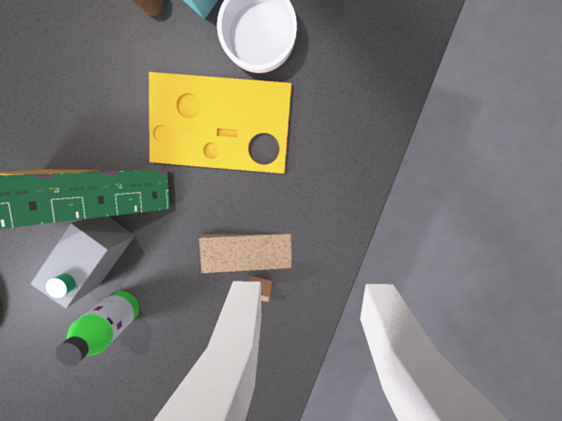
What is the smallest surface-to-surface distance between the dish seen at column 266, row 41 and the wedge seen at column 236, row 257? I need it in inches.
8 inches
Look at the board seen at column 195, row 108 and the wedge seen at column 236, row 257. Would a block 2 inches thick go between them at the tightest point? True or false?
true
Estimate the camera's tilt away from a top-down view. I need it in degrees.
11°
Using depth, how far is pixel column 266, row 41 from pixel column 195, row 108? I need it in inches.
5 inches
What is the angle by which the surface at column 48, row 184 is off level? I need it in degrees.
45°
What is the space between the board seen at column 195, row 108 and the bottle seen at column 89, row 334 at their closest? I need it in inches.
8 inches
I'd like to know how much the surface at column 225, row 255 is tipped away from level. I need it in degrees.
9°
